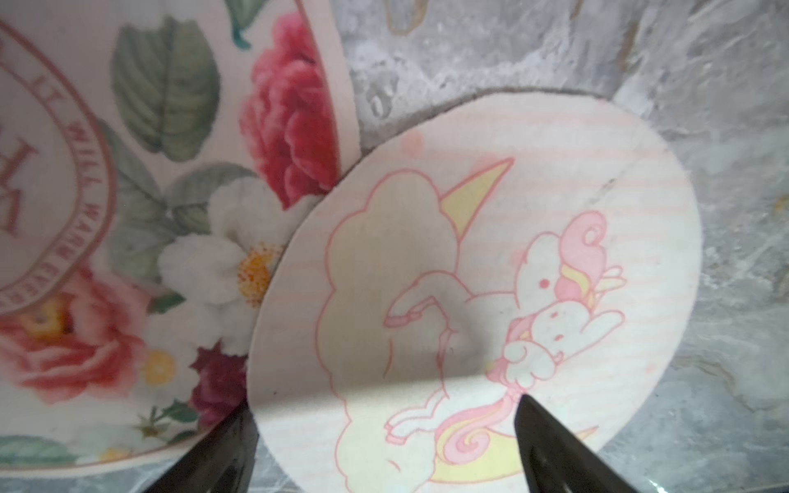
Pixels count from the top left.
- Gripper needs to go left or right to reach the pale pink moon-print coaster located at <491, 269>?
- Right.
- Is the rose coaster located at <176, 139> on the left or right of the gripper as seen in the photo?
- Left.
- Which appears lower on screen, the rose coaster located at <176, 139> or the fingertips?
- The fingertips.
